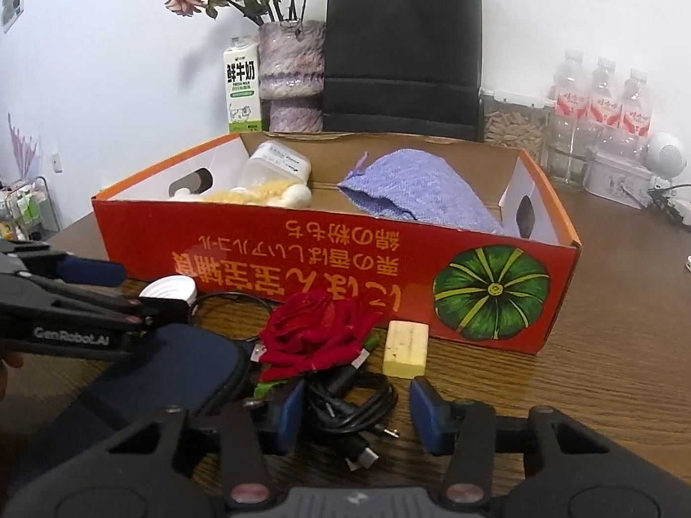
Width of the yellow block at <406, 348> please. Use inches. 0.9
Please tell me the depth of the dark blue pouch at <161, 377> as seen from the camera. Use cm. 14.9
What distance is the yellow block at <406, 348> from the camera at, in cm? 18.8
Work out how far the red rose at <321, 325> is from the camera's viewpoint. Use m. 0.174
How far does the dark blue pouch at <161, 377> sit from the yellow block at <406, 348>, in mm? 123
